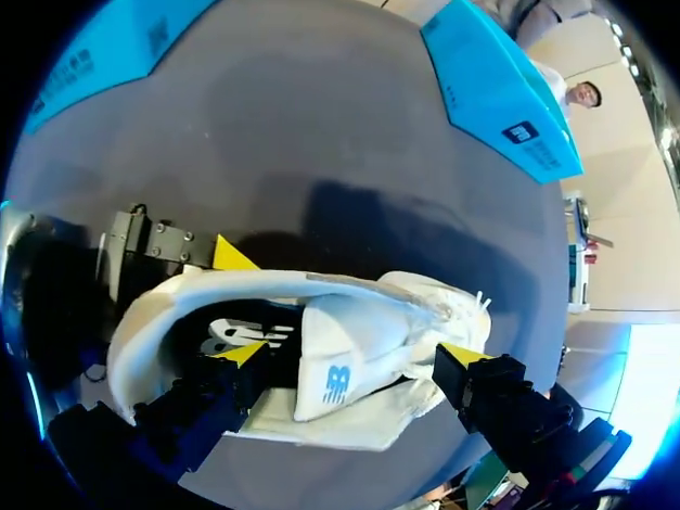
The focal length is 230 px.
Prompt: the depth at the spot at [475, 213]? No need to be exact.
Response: 0.27m.

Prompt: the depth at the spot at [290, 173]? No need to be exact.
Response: 0.18m.

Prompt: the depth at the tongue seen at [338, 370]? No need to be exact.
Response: 0.09m.

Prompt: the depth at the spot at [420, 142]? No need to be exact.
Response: 0.24m.

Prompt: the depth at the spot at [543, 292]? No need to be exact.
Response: 0.36m.

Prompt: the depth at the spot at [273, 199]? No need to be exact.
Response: 0.18m.

